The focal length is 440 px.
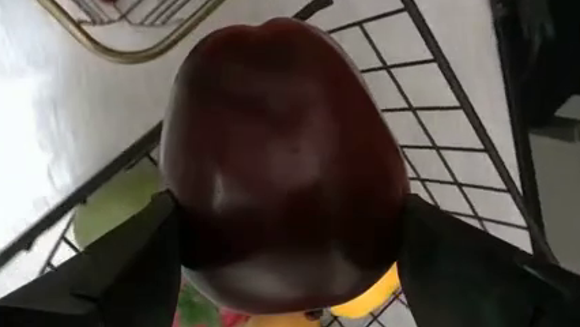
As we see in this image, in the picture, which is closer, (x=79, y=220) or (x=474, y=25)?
(x=79, y=220)

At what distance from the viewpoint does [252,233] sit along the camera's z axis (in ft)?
0.301

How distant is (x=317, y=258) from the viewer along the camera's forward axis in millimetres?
95

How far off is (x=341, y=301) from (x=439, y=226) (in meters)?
0.032

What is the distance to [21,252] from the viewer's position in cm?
25.6

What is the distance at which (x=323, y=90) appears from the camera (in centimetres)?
9.5

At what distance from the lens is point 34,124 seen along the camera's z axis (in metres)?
0.254

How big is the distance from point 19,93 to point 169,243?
22.1 centimetres

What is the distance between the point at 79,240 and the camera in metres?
0.239

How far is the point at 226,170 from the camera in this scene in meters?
0.090

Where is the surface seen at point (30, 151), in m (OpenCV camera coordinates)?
(-0.159, -0.007, 0.256)

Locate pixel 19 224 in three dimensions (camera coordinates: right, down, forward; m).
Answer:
(-0.168, 0.038, 0.259)

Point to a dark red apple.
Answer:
(285, 179)

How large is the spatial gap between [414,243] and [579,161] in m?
0.427

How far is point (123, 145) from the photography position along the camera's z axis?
278 millimetres

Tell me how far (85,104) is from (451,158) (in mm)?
289

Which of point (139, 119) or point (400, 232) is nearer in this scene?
point (400, 232)

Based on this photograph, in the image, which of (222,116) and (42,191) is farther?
(42,191)
